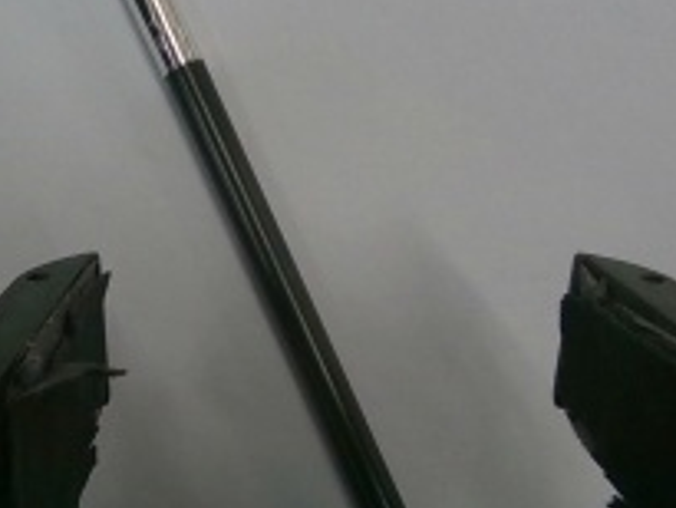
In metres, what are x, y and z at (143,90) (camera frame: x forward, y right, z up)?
(0.125, -0.035, 0.029)

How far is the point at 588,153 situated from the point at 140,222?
82 mm

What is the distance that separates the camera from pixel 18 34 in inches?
4.85

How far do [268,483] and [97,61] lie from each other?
0.264 feet

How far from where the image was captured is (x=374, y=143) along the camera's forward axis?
0.428 ft

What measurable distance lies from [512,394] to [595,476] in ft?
0.07

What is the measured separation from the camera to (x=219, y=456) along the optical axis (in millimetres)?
122

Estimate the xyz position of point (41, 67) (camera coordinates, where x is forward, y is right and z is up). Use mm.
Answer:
(123, -53, 33)

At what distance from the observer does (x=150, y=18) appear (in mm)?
126

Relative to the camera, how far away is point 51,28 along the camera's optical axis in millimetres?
124

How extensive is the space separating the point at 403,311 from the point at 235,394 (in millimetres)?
33

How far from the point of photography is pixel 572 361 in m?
0.10

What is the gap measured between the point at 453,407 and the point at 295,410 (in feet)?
0.09

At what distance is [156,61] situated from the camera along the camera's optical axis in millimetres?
126

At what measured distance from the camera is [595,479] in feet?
0.43

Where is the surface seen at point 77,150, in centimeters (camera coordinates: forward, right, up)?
(12.3, -4.6, 1.8)

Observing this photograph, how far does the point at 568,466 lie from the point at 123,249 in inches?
3.44

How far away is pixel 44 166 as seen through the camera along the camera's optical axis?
4.80 inches
